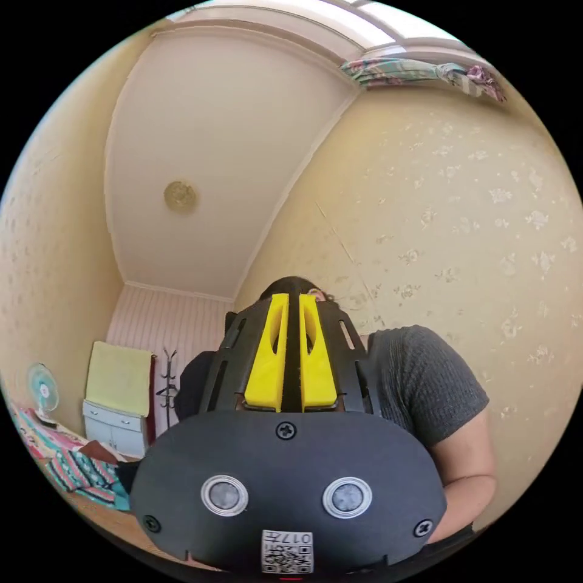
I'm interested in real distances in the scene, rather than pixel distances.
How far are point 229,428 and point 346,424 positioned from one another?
0.04 meters

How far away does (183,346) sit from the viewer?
9.317 feet

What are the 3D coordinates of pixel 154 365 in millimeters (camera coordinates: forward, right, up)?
(2210, -2371, -1155)

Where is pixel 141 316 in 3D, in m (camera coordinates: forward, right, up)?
(2.614, -3.036, -0.365)

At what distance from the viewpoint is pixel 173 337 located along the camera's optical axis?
280.8cm

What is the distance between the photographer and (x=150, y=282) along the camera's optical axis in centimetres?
280.8

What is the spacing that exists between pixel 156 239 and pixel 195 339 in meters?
2.01

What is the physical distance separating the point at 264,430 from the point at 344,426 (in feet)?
0.09

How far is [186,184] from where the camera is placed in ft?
5.53

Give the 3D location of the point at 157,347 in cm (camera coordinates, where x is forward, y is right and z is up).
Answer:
(250.4, -252.0, -92.0)

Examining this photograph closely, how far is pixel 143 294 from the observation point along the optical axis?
9.290 feet

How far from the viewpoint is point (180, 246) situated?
95.34 inches

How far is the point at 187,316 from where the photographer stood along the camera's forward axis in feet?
10.47

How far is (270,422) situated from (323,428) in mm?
18

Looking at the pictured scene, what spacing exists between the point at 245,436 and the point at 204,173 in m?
2.52

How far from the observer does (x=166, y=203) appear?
179.2 centimetres

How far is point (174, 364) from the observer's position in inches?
100.44
